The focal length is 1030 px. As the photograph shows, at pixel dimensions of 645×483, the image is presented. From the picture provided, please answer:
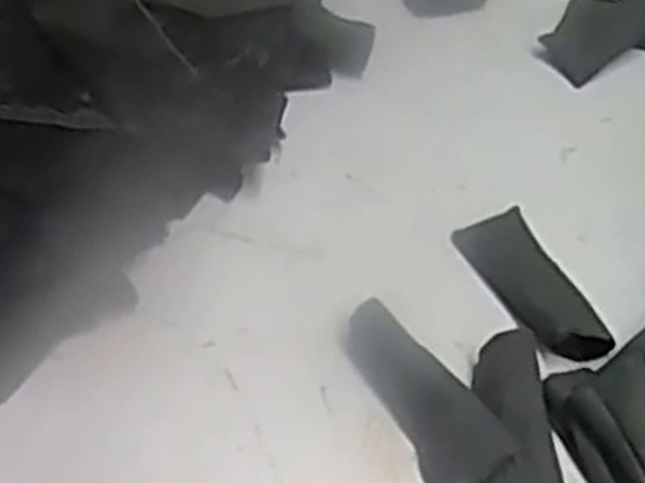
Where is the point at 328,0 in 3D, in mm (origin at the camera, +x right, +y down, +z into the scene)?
(4, -165, 719)

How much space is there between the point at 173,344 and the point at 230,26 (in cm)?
19.4

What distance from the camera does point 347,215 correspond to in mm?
589

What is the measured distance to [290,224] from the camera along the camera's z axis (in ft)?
1.906

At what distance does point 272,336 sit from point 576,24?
0.330 metres

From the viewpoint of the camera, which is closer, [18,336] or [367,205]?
[18,336]

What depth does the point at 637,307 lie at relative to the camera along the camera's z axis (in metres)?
0.549

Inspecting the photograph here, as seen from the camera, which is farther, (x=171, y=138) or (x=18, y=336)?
(x=171, y=138)

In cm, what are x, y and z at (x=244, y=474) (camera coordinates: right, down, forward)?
(-3.6, 10.7, 47.4)

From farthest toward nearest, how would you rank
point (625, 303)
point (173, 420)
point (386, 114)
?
point (386, 114) → point (625, 303) → point (173, 420)

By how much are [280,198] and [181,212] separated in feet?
0.197

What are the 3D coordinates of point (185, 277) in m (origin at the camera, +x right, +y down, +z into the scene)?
(-0.071, 0.019, 0.544)

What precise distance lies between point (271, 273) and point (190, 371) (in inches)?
2.89

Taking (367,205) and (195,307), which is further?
(367,205)

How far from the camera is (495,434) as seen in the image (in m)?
0.470

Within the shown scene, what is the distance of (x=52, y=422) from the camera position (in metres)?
0.491

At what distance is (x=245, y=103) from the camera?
59.0 centimetres

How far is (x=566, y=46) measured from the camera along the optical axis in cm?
69.5

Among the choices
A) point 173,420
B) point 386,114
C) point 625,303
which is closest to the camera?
point 173,420

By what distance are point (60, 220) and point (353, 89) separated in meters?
0.216

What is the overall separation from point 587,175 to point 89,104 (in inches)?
11.57

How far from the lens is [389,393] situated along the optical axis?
0.499 meters

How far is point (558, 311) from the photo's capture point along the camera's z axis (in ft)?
1.756
